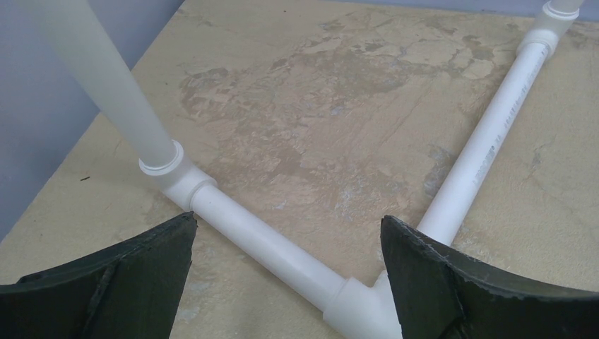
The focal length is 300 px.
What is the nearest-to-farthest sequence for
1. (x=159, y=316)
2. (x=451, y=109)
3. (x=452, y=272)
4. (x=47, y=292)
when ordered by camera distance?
(x=47, y=292) → (x=452, y=272) → (x=159, y=316) → (x=451, y=109)

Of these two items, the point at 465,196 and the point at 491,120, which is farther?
the point at 491,120

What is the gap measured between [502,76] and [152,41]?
441 mm

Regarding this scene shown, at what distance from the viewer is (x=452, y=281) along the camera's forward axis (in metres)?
0.080

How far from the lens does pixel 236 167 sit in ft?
0.906

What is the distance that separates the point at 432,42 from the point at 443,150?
16.5 cm

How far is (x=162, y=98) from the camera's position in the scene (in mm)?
328

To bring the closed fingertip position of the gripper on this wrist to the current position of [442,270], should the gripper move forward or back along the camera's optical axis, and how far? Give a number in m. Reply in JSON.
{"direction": "back", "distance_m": 0.063}

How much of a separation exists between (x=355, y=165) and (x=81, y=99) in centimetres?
29.8

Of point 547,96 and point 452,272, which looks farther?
point 547,96

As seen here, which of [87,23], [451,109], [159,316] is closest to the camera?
[159,316]

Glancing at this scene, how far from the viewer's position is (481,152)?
0.241 meters

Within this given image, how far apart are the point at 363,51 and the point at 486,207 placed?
221 millimetres

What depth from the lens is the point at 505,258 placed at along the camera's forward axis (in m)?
0.224

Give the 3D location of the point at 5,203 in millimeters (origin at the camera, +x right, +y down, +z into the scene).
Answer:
(-264, 27, 265)

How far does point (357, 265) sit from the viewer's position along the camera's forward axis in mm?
226

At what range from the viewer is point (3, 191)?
0.264 m

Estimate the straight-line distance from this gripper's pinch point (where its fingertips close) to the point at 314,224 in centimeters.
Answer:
9.9

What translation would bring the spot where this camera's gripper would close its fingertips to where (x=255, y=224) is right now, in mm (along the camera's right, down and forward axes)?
(-27, 13, 69)

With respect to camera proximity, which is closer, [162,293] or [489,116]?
[162,293]

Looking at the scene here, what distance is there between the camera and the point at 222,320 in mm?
208

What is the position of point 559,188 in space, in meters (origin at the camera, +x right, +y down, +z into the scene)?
(0.217, 0.014, 0.254)

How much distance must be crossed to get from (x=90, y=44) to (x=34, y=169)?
21.8 centimetres

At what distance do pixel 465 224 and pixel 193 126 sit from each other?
26.4 centimetres

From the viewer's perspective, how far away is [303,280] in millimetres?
198

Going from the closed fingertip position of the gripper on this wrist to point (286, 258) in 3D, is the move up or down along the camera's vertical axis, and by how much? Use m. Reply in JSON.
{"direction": "down", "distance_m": 0.034}

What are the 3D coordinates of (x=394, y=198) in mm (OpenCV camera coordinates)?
(76, 22, 254)
